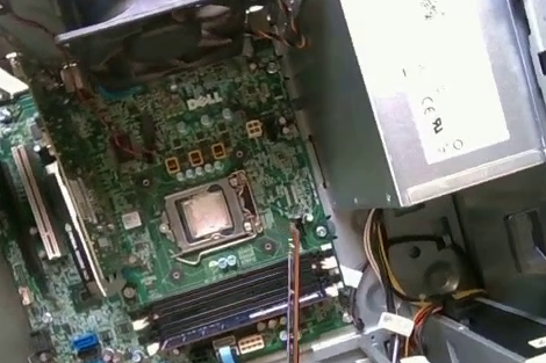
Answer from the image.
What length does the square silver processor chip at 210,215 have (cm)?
approximately 7 cm
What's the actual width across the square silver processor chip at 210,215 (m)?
approximately 0.05 m
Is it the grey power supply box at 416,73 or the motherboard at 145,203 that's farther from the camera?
the motherboard
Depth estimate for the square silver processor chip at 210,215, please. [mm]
approximately 352 mm
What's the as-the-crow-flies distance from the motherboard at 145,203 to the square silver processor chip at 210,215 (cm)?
approximately 5 cm
